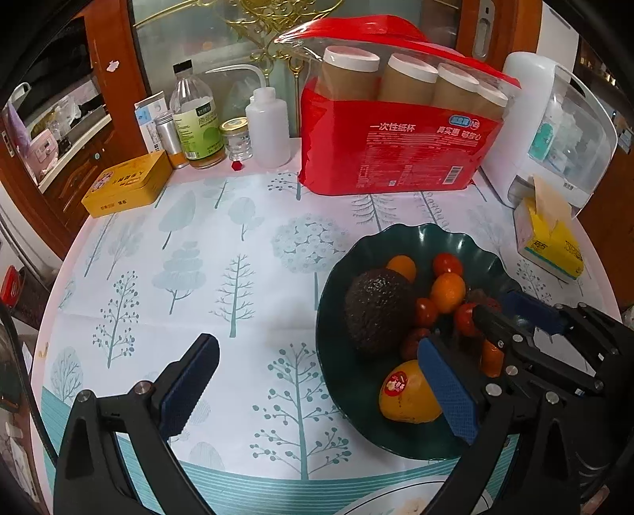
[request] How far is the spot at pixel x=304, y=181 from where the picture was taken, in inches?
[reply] Depth: 12.7 inches.
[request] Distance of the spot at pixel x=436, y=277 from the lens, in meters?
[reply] It's about 0.236 meters away.
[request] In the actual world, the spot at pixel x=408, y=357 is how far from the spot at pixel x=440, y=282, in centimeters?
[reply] I get 7.4 centimeters.
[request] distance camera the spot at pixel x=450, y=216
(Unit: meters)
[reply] 0.305 meters.
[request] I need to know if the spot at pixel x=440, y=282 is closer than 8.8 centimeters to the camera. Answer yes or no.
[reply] no
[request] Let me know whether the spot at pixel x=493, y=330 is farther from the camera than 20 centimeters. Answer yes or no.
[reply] no
